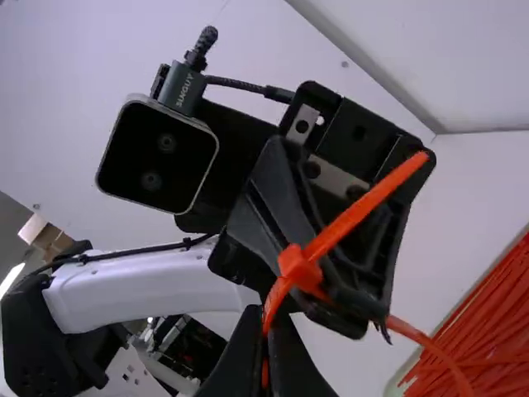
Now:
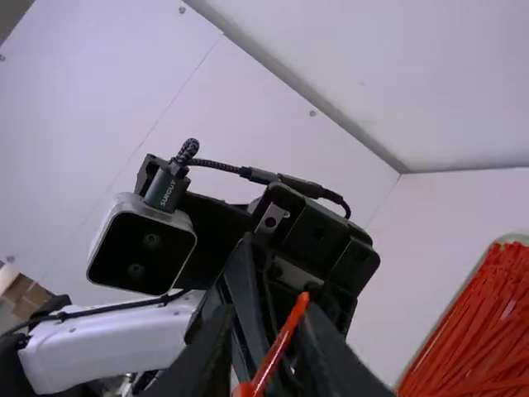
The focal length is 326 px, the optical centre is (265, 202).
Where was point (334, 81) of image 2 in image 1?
[372, 27]
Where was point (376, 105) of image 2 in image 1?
[418, 55]
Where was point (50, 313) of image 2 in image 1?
[73, 256]
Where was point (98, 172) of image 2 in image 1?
hidden
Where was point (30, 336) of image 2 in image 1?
[53, 277]
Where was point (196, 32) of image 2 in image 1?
out of view
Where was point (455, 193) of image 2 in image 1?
[499, 156]
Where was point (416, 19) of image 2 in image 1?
out of view
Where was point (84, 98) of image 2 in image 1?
[103, 42]
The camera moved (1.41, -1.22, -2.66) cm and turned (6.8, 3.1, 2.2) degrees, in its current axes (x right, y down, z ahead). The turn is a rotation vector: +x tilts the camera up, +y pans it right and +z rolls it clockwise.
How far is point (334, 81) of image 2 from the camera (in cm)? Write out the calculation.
Match in image 1: (372, 27)
Lens distortion: small
Without the rotation = (372, 27) rotated by (-6.8, -3.1, -2.2) degrees = (342, 73)
Parallax in x = 342 - 334 = 8 px, too small to triangulate
Estimated depth ≈ 75.9 cm
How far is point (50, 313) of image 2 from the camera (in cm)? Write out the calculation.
Match in image 1: (73, 256)
Lens distortion: small
Without the rotation = (73, 256) rotated by (-6.8, -3.1, -2.2) degrees = (45, 308)
Parallax in x = 45 - 50 = -5 px, too small to triangulate
Estimated depth ≈ 30.8 cm
